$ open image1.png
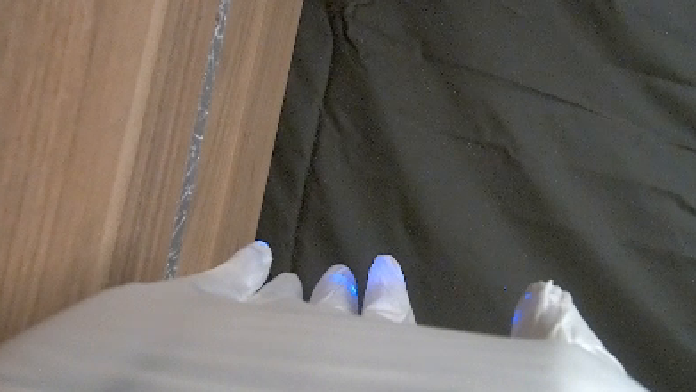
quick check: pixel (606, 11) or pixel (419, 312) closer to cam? Pixel (419, 312) is in front.
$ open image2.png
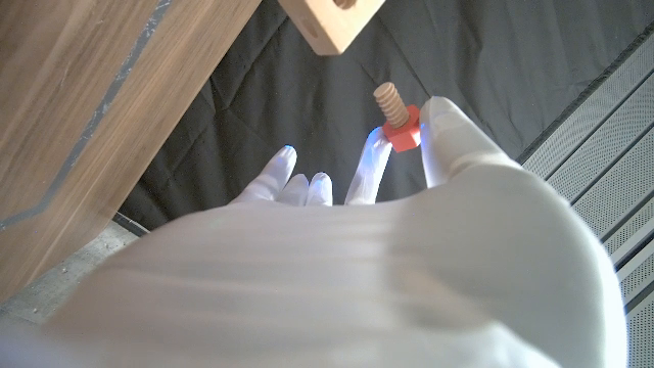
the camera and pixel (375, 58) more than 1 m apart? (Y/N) N.
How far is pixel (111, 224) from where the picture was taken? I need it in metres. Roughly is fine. Maybe 0.57 m.
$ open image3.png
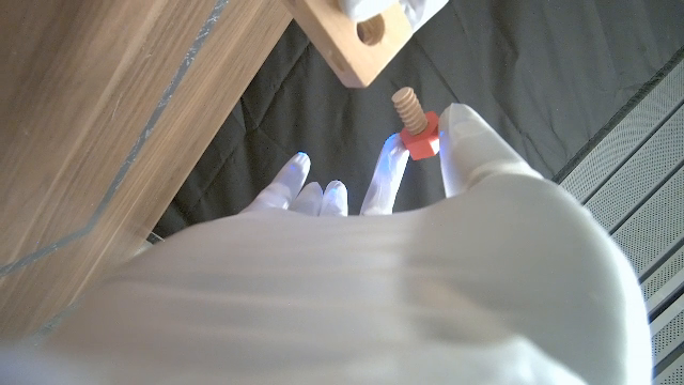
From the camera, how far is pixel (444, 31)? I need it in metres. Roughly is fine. 0.55 m or so.
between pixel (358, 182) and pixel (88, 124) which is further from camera Pixel (358, 182), I'd say.
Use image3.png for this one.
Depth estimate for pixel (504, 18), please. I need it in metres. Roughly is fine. It's about 0.57 m away.
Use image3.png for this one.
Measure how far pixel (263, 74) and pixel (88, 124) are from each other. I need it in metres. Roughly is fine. The distance is about 0.37 m.
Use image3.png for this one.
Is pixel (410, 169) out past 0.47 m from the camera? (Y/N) Y.
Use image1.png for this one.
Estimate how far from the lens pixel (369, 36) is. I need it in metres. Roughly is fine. 0.58 m or so.
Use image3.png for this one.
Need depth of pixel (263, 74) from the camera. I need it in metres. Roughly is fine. About 0.52 m from the camera.
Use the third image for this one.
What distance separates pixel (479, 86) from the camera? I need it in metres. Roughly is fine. 0.60 m from the camera.
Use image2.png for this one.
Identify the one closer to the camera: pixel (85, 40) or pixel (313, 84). Pixel (85, 40) is the nearer one.
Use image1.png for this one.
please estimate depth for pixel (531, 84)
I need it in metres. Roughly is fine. I'd say 0.59 m.
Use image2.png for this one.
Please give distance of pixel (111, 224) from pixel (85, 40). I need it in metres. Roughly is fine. Around 0.54 m, point to point.
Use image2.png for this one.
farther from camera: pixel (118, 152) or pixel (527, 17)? Pixel (527, 17) is further.
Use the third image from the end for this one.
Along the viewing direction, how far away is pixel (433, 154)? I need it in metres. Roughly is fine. It's 0.56 m away.
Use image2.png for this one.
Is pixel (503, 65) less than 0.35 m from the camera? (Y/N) N.
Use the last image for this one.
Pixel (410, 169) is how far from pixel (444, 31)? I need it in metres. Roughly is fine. Best guess: 0.30 m.
